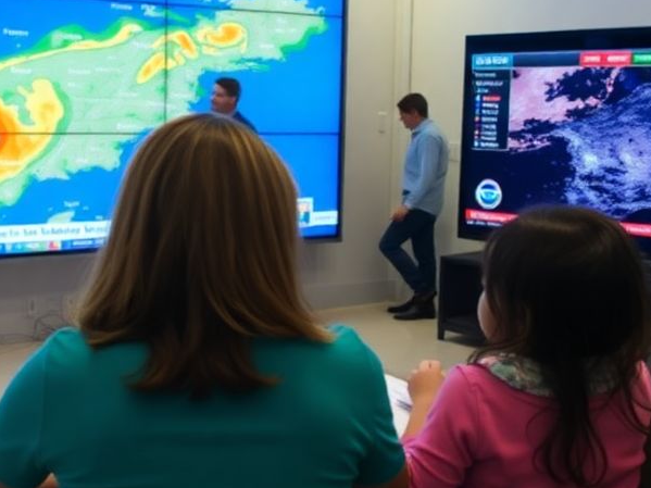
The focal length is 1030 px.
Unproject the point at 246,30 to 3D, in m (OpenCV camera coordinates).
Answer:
(-0.46, -1.24, 5.94)

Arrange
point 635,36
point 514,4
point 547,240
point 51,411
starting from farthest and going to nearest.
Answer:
point 514,4, point 635,36, point 547,240, point 51,411

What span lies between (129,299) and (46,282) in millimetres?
4562

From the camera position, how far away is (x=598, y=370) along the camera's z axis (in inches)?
59.2

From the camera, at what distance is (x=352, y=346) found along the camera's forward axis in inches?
51.5

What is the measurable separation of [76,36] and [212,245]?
440 centimetres

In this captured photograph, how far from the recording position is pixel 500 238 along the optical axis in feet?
5.09

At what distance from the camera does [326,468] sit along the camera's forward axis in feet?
4.18

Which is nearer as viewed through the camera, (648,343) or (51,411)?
(51,411)

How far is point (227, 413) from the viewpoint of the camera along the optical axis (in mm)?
1206

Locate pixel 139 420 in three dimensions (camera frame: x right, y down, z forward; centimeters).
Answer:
(-21, 20, 118)

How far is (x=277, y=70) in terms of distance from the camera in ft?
20.0

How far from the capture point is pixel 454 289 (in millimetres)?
6010

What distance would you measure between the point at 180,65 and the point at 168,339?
15.4 feet

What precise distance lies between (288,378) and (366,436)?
145 millimetres

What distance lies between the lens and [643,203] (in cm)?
520

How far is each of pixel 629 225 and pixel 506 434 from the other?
4.01 metres

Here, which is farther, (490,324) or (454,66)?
(454,66)

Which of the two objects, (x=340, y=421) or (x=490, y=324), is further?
(x=490, y=324)

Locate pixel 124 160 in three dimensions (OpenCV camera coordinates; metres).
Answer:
(-1.09, -0.45, 5.53)

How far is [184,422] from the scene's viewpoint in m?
1.19

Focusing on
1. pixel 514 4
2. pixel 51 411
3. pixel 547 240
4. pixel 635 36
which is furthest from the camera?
pixel 514 4

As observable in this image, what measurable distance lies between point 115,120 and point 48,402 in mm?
4475
